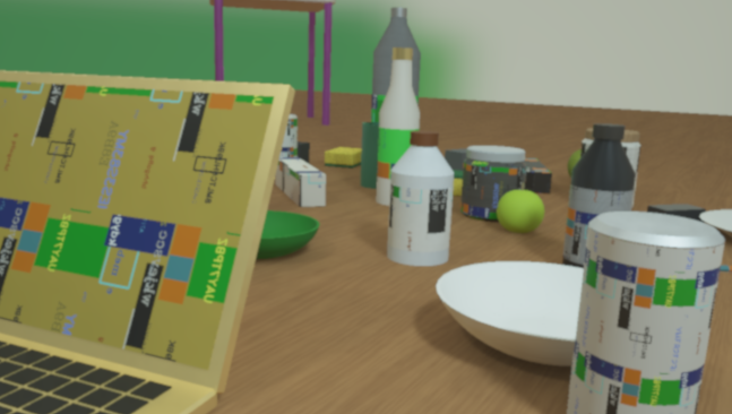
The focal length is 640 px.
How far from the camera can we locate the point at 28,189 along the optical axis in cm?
45.7

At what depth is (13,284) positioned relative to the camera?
1.440 feet

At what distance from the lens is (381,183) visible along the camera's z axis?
3.151 feet

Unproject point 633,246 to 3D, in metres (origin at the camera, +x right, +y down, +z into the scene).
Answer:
(0.131, 0.019, 0.310)

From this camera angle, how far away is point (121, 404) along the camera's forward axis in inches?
13.58

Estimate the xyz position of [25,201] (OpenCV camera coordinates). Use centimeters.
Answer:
(-24.2, -0.4, 45.5)

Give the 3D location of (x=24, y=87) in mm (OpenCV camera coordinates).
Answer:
(-258, -90, 485)

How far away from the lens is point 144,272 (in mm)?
404

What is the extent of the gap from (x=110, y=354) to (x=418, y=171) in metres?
0.35

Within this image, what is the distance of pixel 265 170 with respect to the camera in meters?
0.39

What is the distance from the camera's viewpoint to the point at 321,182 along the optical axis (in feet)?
3.04

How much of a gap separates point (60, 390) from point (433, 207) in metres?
0.39

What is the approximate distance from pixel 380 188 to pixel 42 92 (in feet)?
1.82

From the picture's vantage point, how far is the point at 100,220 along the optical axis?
1.402 feet

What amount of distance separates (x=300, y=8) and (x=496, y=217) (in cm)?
187.2

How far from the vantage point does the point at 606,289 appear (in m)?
0.32
